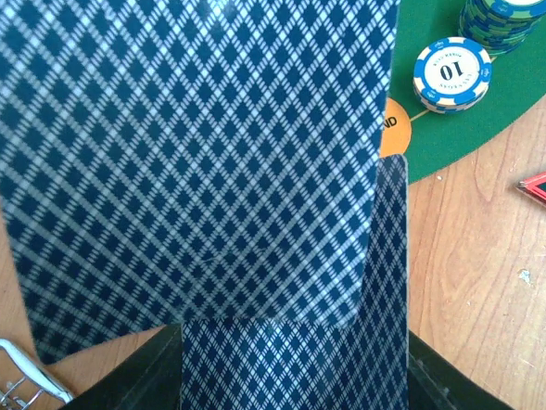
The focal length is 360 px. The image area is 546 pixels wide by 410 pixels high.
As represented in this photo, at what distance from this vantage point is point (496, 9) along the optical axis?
0.181 meters

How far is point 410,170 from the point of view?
220 mm

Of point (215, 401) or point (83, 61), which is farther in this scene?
point (215, 401)

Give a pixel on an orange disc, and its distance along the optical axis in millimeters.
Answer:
[394, 132], 222 millimeters

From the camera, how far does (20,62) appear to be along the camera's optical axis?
4.3 centimetres

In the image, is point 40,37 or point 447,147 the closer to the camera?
point 40,37

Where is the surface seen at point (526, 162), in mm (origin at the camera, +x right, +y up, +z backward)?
(145, 24, -204)

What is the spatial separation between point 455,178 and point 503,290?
0.224ft

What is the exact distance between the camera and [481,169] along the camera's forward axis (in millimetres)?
210

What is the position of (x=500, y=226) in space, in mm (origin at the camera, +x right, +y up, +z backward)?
(130, -12, -204)

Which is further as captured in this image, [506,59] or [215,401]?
[506,59]

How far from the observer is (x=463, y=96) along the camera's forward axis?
0.194 metres

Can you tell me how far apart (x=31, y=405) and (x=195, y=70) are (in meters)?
0.331

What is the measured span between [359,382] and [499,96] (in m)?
0.206

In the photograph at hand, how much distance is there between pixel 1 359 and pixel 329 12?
361 millimetres

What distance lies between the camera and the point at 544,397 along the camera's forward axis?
18.7 cm

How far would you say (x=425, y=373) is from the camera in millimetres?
62

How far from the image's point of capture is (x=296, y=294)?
0.066 metres
